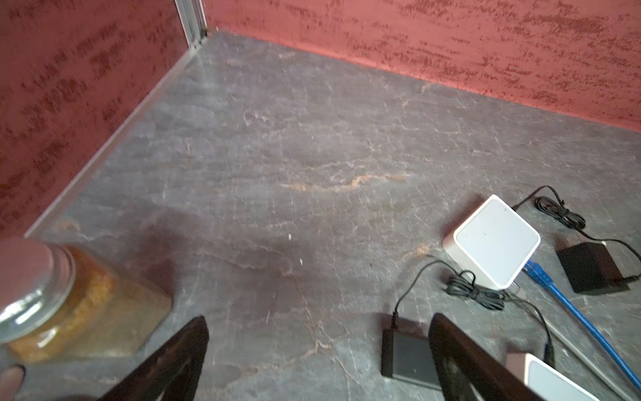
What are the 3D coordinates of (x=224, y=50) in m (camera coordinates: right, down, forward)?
(-0.172, -0.254, 0.414)

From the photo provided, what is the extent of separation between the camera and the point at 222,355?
7.61 inches

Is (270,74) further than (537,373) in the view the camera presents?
Yes

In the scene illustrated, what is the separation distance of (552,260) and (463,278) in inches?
5.63

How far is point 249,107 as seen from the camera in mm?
348

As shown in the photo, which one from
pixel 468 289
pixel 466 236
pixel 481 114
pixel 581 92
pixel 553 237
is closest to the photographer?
pixel 468 289

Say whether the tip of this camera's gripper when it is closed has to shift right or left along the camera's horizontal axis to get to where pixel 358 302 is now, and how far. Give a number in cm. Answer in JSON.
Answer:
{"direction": "right", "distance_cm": 4.2}

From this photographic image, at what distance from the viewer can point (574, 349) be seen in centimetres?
23.3

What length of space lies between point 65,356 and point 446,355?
19.3 cm

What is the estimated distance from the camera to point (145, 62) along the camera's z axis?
1.244 ft

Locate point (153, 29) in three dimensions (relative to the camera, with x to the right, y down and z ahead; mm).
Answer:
(-278, -267, 382)

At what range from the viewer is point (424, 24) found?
0.406 m

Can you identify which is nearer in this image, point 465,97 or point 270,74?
point 270,74

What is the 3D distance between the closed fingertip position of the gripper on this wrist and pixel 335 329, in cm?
13.7

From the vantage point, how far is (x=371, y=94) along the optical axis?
16.01 inches

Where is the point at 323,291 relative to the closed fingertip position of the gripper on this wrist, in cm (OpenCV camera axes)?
(0.6, 3.7, 13.6)

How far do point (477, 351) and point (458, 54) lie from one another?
521 mm

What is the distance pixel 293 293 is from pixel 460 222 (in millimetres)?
227

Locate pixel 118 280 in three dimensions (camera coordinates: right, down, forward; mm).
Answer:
(-125, 48, 141)

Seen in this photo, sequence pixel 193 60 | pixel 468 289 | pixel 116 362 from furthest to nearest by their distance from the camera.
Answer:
pixel 193 60
pixel 468 289
pixel 116 362

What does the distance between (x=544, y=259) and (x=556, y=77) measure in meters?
0.373

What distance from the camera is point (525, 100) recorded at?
481 mm

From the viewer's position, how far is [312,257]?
246mm

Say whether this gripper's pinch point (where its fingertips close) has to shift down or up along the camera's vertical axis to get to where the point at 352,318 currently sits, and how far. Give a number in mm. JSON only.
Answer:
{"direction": "down", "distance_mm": 58}

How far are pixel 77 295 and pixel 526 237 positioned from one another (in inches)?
15.96

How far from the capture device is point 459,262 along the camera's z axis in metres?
0.260

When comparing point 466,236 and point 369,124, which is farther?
point 369,124
